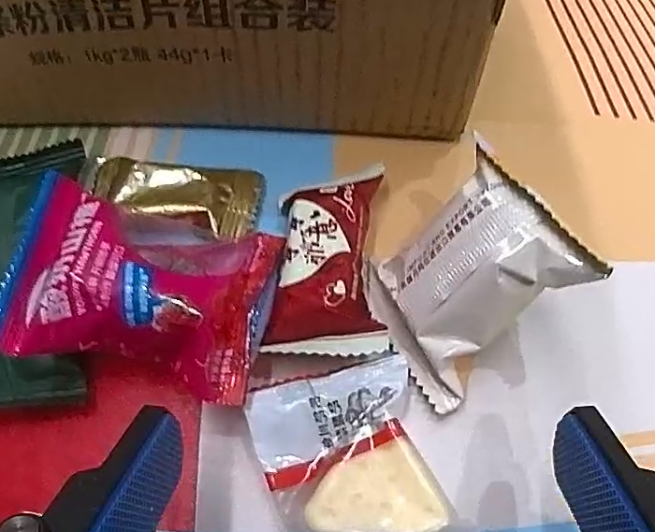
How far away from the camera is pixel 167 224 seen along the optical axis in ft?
0.50

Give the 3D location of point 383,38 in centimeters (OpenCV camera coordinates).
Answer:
(1.6, -6.7, 16.1)

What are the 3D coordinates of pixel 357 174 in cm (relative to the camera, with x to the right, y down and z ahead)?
(0.9, -2.8, 17.8)

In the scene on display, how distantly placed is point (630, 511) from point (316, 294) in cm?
9.5

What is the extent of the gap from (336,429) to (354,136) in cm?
10.8

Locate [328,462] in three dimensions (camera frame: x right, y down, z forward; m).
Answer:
(0.000, 0.048, 0.136)

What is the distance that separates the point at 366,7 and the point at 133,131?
0.10m

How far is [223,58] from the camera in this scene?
171 millimetres

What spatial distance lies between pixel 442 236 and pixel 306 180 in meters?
0.07

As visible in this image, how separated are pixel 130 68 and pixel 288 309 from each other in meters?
0.10

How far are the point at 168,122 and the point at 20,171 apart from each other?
5.7 cm

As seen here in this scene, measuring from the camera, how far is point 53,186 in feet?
0.49

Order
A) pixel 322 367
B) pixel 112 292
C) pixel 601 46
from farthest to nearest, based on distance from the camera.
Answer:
pixel 601 46, pixel 322 367, pixel 112 292

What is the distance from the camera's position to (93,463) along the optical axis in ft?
0.47

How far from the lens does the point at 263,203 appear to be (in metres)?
0.19

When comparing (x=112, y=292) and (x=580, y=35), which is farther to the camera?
(x=580, y=35)

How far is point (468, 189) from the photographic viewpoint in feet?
0.47

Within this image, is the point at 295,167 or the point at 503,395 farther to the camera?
the point at 295,167

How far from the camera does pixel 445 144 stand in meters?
0.20

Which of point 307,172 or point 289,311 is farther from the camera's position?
point 307,172

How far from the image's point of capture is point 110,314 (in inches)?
5.24

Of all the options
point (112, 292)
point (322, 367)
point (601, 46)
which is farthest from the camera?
point (601, 46)

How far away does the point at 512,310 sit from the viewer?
0.14 metres
